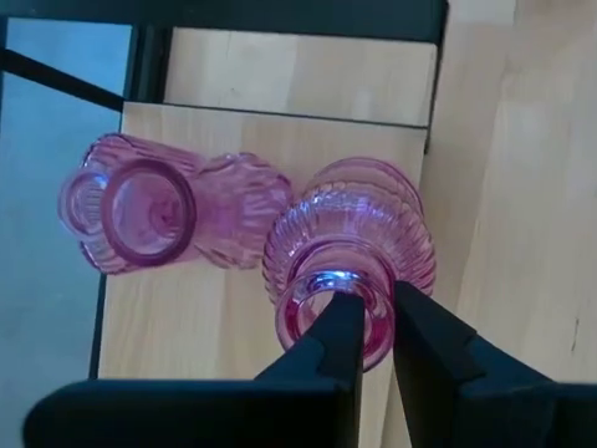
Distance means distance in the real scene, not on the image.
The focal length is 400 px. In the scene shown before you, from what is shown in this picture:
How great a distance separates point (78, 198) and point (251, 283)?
0.111m

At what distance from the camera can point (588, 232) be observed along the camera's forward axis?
0.776 ft

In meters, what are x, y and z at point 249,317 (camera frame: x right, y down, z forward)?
(-0.031, 0.061, 0.264)

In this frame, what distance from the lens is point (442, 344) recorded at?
0.222ft

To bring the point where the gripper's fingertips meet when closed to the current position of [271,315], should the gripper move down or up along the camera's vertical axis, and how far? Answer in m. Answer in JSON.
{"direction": "down", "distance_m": 0.038}

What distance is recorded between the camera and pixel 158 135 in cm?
27.4

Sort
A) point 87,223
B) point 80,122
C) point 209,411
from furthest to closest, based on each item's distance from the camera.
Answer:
1. point 80,122
2. point 87,223
3. point 209,411

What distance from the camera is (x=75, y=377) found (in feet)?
4.505

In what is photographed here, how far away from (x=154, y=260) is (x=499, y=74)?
234 mm

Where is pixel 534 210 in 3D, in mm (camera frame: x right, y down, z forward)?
(152, -8, 246)

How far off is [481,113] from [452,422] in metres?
0.239

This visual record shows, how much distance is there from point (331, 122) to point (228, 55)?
11.5cm

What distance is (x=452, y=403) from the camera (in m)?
0.059

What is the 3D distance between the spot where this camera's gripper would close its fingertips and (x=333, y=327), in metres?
0.035

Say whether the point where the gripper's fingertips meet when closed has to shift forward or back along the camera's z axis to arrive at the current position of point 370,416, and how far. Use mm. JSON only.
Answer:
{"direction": "forward", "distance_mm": 134}

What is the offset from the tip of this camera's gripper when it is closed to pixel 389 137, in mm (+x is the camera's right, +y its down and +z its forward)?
(33, -70, 122)

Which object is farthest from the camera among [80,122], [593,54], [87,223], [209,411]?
[80,122]

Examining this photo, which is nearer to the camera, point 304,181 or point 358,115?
point 304,181

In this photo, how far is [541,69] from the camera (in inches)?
9.49

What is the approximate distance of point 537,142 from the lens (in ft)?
0.799

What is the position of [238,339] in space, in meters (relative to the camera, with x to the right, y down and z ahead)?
(-0.039, 0.075, 0.267)

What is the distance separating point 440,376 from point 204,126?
0.770 ft

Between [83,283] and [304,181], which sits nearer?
[304,181]

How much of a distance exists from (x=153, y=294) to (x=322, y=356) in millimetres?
243

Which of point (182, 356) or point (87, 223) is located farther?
point (182, 356)

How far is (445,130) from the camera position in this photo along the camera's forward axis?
10.23 inches

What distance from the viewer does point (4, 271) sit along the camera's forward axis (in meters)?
1.446
